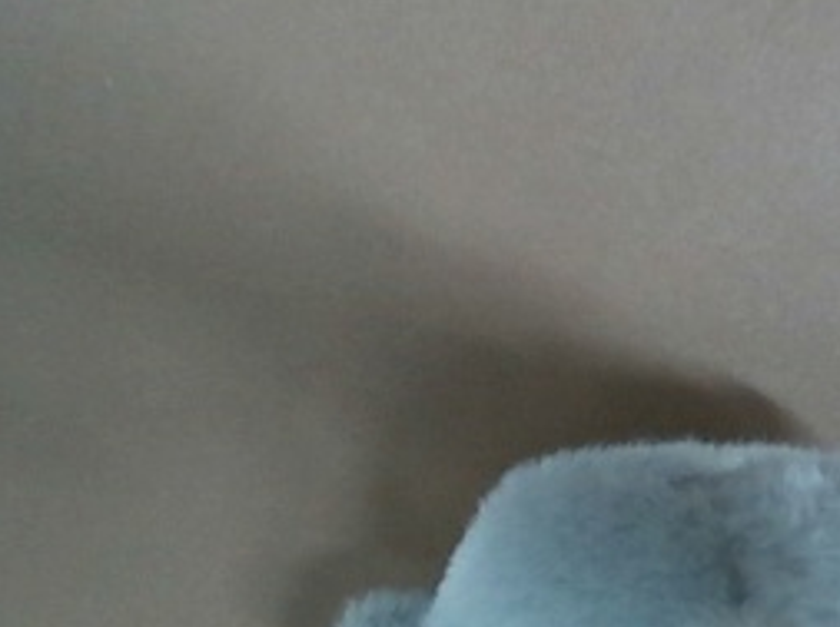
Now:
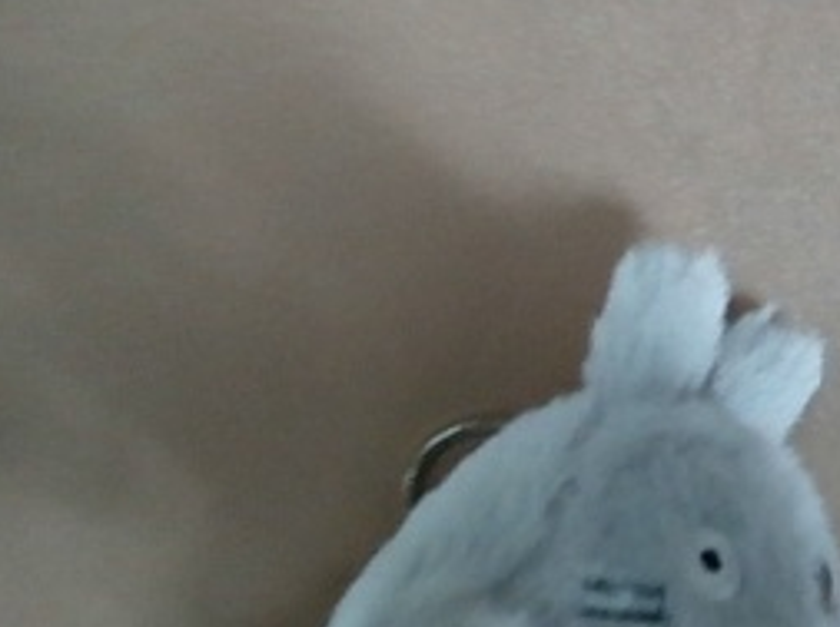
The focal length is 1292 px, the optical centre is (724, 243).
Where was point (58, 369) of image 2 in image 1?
[248, 556]
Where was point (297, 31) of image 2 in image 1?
[370, 243]
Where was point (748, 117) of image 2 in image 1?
[769, 219]
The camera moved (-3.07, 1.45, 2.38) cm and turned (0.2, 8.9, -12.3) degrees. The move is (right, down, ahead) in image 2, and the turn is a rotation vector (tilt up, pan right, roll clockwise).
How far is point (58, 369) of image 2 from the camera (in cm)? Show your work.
Same point in image 1: (248, 556)
Lens distortion: small
With the camera's turn undone = (248, 556) rotated by (-0.2, -8.9, 12.3) degrees = (-58, 446)
Shift in x = -58 − 58 = -116 px
Pixels from centre = -58 − 724 = -782 px
Depth = (focal length × move right − pixels from centre × move ahead) ÷ shift = (1292 × (-3.07) − (-782) × 2.38) ÷ (-116) = (-3966.44 − (-1861.16)) ÷ (-116) = -2105.28 ÷ (-116) = 18.1 cm
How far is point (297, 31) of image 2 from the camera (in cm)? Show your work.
Same point in image 1: (370, 243)
Lens distortion: small
With the camera's turn undone = (370, 243) rotated by (-0.2, -8.9, 12.3) degrees = (153, 146)
Shift in x = 153 − 297 = -144 px
Pixels from centre = 153 − 724 = -571 px
Depth = (focal length × move right − pixels from centre × move ahead) ÷ shift = (1292 × (-3.07) − (-571) × 2.38) ÷ (-144) = (-3966.44 − (-1358.98)) ÷ (-144) = -2607.46 ÷ (-144) = 18.1 cm
